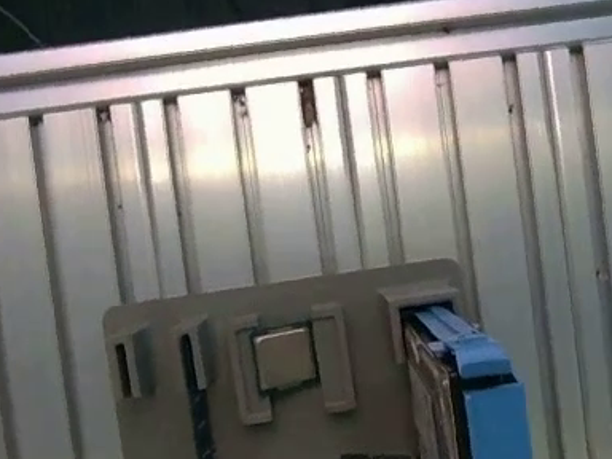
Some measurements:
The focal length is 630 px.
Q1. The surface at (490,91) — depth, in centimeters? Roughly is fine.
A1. Somewhere near 37 cm.

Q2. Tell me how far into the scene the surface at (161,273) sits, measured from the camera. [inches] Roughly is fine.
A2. Approximately 15 in.

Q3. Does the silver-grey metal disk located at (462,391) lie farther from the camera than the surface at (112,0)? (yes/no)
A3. no

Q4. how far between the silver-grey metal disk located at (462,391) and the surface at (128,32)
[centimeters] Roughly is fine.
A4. Somewhere around 118 cm.

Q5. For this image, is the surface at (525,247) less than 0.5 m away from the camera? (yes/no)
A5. yes

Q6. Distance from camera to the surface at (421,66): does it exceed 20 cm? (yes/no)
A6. yes

